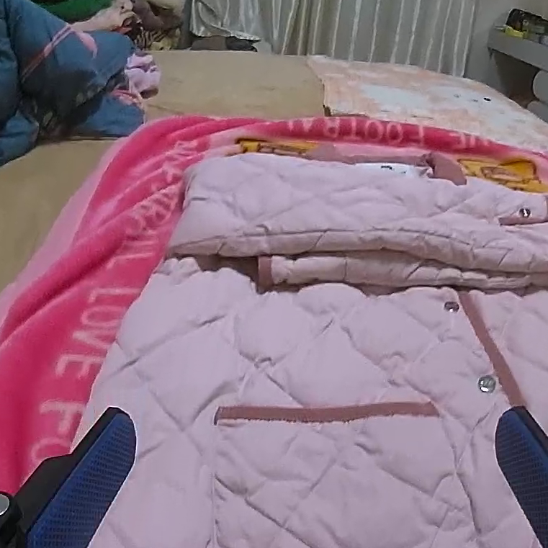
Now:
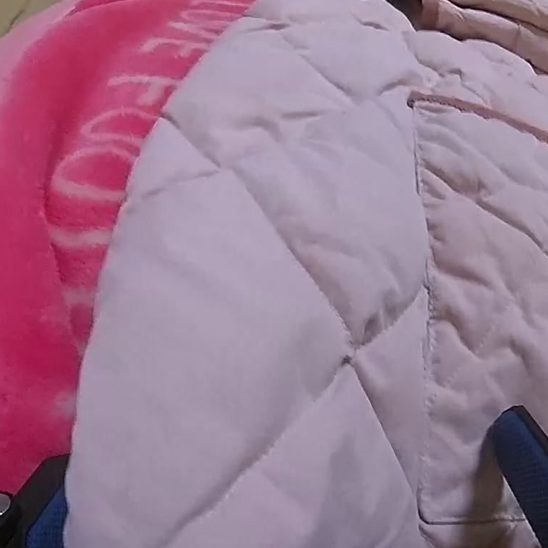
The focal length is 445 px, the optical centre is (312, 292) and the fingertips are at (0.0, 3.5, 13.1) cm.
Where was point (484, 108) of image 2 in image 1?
[270, 408]
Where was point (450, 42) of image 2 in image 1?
[281, 304]
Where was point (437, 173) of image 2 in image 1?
[222, 483]
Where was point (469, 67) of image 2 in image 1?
[280, 347]
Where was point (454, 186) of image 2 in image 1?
[232, 490]
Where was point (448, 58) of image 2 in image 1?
[260, 347]
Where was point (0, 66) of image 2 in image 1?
out of view
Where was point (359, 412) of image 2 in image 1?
out of view
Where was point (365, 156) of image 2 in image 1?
[173, 486]
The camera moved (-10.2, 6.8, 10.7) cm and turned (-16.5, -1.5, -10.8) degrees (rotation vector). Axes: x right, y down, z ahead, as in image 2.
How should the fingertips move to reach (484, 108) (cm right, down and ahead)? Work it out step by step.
In image 1: (270, 408)
Lens distortion: too large to triangulate
Estimated depth: about 17.5 cm
Right of the camera: about 7.7 cm
Down from the camera: about -8.2 cm
Offset = (right, down, depth) - fingertips = (7.7, -8.2, 17.5) - (0.0, 3.5, 13.1) = (7.7, -11.7, 4.4) cm
Between the fingers? no
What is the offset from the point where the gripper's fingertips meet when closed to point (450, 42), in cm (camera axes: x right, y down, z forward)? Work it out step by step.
In image 1: (281, 304)
Lens distortion: too large to triangulate
Estimated depth: about 24.5 cm
Right of the camera: about 8.9 cm
Down from the camera: about -16.2 cm
Offset = (right, down, depth) - fingertips = (8.9, -16.2, 24.5) - (0.0, 3.5, 13.1) = (8.9, -19.7, 11.4) cm
Between the fingers? no
